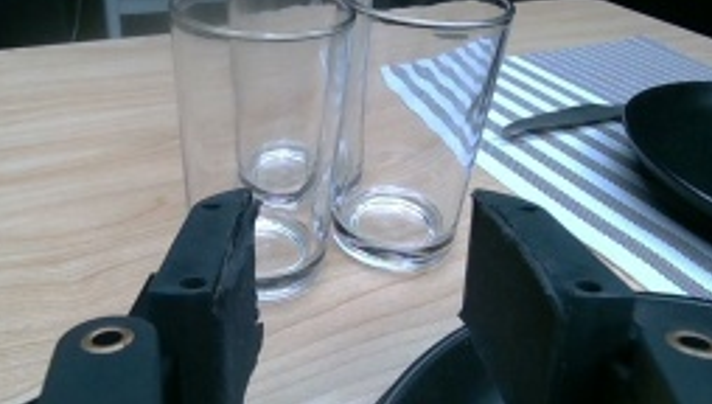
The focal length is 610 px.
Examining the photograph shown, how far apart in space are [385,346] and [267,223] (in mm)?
64

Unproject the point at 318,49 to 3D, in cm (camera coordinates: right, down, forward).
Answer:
(-1.2, -4.7, 18.9)

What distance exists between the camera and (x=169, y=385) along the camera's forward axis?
7.1cm

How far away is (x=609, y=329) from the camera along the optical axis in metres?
0.076

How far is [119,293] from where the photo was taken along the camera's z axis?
23.5 cm

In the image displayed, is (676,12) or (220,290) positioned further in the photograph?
(676,12)

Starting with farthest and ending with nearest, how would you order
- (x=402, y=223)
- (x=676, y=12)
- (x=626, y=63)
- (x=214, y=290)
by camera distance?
(x=676, y=12) → (x=626, y=63) → (x=402, y=223) → (x=214, y=290)

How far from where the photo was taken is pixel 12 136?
32.7cm

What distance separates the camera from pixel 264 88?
0.189 m

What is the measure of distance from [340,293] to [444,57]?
0.333 ft

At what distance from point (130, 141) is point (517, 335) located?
11.58 inches

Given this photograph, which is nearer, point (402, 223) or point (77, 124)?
point (402, 223)

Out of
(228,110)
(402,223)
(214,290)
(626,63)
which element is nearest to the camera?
(214,290)

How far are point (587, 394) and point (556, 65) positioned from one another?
465mm

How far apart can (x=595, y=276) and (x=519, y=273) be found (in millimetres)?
11

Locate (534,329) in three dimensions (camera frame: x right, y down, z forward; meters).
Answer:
(0.023, 0.017, 0.082)

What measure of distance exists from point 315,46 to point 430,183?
3.14 inches

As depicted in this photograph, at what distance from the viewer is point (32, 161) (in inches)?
12.11

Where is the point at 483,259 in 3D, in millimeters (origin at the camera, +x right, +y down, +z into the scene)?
(20, 9, 101)

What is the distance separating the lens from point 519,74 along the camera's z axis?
1.576ft

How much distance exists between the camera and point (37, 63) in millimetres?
413

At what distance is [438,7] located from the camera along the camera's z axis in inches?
10.02

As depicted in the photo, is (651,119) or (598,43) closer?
(651,119)
